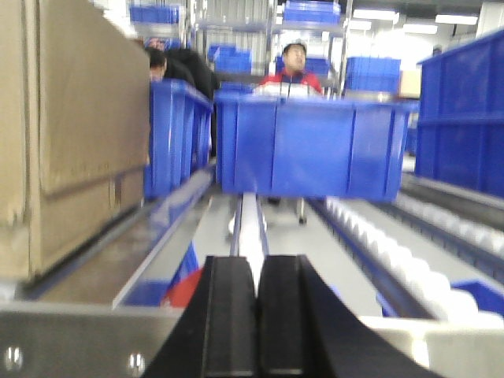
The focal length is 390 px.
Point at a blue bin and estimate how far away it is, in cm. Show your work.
Location: (293, 147)
Endpoints: (217, 142), (402, 154)
Size in the image = sqrt((402 - 217)^2 + (154 - 142)^2) = 185 px
Physical size ≈ 32.2 cm
Distance = focal length * physical size / size in the image = 390 * 32.2 / 185 = 67.9 cm
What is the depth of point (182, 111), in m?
0.637
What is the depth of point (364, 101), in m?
0.653
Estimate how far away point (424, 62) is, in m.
0.982
